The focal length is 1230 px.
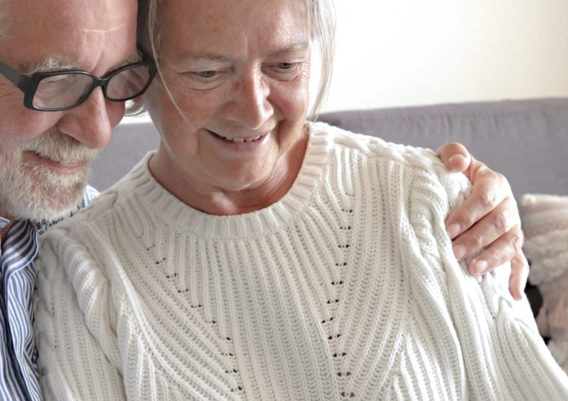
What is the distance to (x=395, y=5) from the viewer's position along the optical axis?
308cm

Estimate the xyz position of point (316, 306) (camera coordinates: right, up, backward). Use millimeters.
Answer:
(38, -122, -1415)

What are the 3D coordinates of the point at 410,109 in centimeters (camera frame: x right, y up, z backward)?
(26, 18, -250)

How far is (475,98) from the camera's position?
3.29 m

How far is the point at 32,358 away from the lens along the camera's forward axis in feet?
4.55

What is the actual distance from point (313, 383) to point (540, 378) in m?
0.26

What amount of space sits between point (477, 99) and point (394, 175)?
1816mm

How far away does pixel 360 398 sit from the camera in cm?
138

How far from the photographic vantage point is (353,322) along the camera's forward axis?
141 centimetres

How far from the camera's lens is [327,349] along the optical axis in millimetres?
1391

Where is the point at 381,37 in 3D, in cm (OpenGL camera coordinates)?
(24, 40, -306)

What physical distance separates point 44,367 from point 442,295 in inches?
18.3

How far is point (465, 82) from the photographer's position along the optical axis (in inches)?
128

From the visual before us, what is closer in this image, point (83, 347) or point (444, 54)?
point (83, 347)

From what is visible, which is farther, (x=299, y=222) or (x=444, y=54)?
(x=444, y=54)

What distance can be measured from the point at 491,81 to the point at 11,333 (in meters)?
2.22

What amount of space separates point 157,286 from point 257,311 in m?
0.12

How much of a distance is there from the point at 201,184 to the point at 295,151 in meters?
0.16

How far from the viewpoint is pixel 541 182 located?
99.6 inches

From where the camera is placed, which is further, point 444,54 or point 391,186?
point 444,54

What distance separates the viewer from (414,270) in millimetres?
1426
